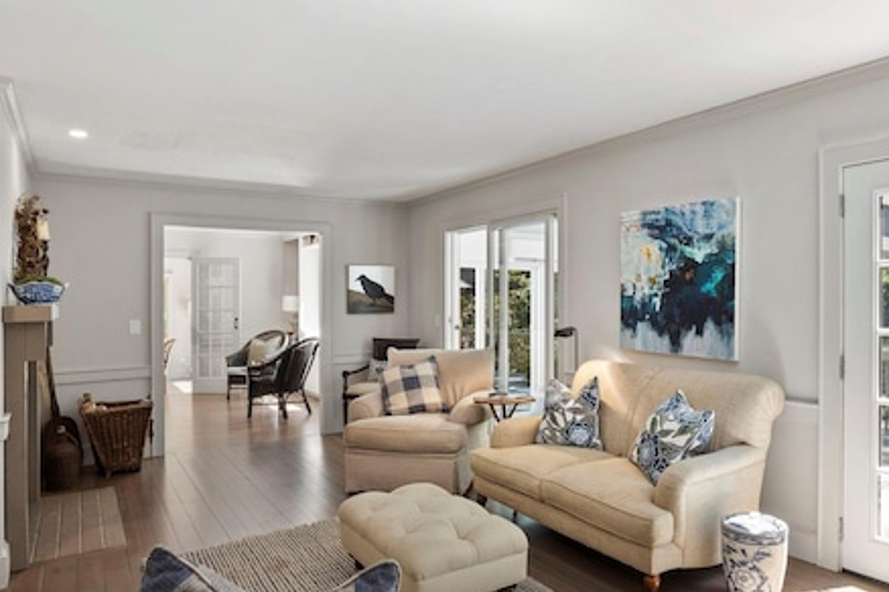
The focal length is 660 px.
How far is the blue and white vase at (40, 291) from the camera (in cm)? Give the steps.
Opposite edges: (8, 290), (66, 286)
Actual size: about 31.3 cm
Apparent size = sqrt((66 - 8)^2 + (290 - 286)^2) = 58 px
Distance from the camera = focal length * actual size / apparent size = 660 * 31.3 / 58 = 356.2 cm
